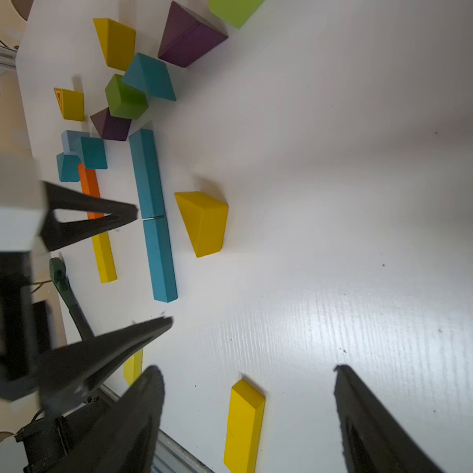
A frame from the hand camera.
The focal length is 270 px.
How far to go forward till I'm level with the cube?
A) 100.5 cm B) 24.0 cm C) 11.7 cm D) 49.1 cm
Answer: B)
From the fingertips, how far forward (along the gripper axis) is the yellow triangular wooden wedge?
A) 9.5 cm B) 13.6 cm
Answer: B)
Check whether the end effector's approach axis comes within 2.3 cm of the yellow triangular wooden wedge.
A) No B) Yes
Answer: A)
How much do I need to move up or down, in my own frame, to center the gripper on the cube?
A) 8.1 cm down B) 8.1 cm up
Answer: B)
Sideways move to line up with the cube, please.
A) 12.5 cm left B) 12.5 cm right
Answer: A)
